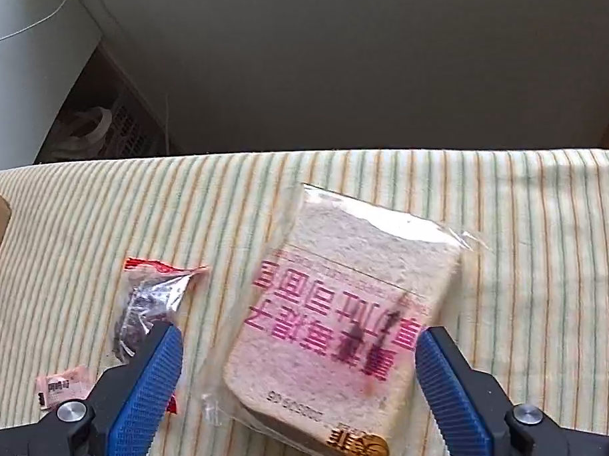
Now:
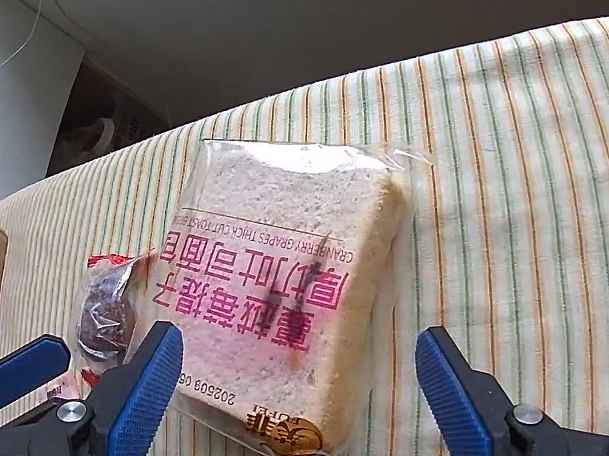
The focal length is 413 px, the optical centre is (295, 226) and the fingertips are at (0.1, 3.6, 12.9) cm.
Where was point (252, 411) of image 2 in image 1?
[337, 428]
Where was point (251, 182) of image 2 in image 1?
[342, 232]
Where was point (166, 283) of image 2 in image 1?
[261, 308]
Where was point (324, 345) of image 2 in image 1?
[397, 378]
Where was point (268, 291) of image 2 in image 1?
[360, 329]
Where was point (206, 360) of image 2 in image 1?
[281, 380]
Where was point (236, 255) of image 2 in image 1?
[334, 295]
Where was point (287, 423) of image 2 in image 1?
[364, 439]
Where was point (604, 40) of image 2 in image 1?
out of view
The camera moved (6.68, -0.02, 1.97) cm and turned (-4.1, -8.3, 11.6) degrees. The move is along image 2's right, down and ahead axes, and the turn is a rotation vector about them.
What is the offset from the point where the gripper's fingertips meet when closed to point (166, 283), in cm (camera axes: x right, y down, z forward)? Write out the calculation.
In image 1: (261, 308)
Lens distortion: small
Corrected for the turn = (261, 308) rotated by (4.1, 8.3, -11.6) degrees = (335, 277)
Shift in x = 335 - 166 = 169 px
Pixels from centre = 335 - 295 = 40 px
Depth = (focal length * move right - pixels from centre * move ahead) / shift = (413 * 6.68 - 40 * 1.97) / 169 = (2758.84 - 78.8) / 169 = 2680.04 / 169 = 15.9 cm
Right of the camera ≈ -5.2 cm
Down from the camera ≈ 2.3 cm
Offset = (right, down, depth) - fingertips = (-5.2, 2.3, 15.9) - (0.1, 3.6, 12.9) = (-5.3, -1.3, 3.0) cm
Between the fingers? no
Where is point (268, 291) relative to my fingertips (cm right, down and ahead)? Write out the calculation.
In image 1: (360, 329)
Lens distortion: small
Corrected for the turn = (360, 329) rotated by (4.1, 8.3, -11.6) degrees = (439, 280)
Shift in x = 439 - 268 = 171 px
Pixels from centre = 439 - 295 = 144 px
Depth = (focal length * move right - pixels from centre * move ahead) / shift = (413 * 6.68 - 144 * 1.97) / 171 = (2758.84 - 283.68) / 171 = 2475.16 / 171 = 14.5 cm
Right of the camera = (x - centre x) * depth / focal length = (268 - 295) * 14.5 / 413 = -0.9 cm
Down from the camera = (y - centre y) * depth / focal length = (291 - 226) * 14.5 / 413 = 2.3 cm
Offset = (right, down, depth) - fingertips = (-0.9, 2.3, 14.5) - (0.1, 3.6, 12.9) = (-1.0, -1.3, 1.6) cm
Between the fingers? no
